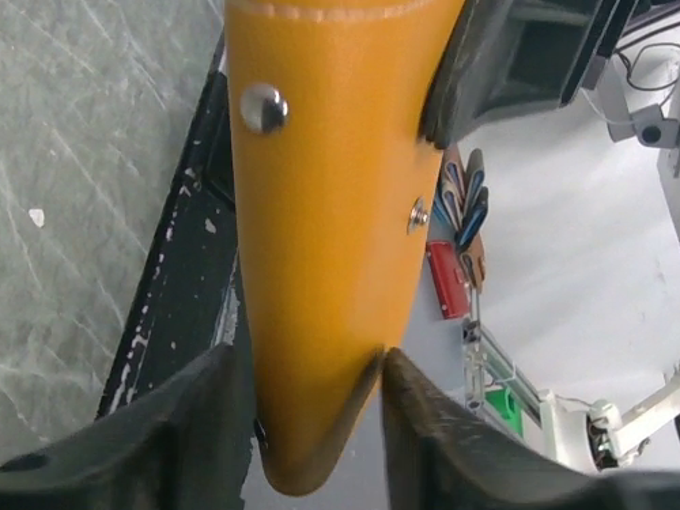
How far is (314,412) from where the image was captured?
130mm

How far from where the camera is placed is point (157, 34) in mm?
450

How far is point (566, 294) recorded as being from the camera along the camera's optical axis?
1657 mm

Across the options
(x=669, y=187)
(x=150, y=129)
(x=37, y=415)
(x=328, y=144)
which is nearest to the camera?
(x=328, y=144)

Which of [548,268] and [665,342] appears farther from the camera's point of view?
[665,342]

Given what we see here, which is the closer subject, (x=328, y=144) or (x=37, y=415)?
(x=328, y=144)

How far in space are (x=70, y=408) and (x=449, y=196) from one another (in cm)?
65.1

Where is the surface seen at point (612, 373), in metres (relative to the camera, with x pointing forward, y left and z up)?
(2.102, -0.984, -0.427)

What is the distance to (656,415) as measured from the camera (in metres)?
1.01

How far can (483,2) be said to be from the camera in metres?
0.11

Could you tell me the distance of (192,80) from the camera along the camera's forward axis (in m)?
0.47

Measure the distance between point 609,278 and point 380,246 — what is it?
1628 millimetres

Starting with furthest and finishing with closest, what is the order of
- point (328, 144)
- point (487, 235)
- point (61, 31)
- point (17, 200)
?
point (487, 235)
point (61, 31)
point (17, 200)
point (328, 144)

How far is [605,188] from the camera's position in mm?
1269

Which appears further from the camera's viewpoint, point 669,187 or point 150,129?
point 669,187

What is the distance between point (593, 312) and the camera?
5.679 feet

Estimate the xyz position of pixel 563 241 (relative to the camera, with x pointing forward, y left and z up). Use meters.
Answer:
(1.440, -0.546, 0.032)

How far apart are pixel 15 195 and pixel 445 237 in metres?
0.63

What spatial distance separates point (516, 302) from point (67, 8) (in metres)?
1.51

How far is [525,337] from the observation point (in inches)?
73.63

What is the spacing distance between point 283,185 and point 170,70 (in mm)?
389

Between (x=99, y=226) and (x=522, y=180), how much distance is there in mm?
1063

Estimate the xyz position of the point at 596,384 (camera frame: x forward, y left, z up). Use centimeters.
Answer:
(218.3, -96.1, -48.5)
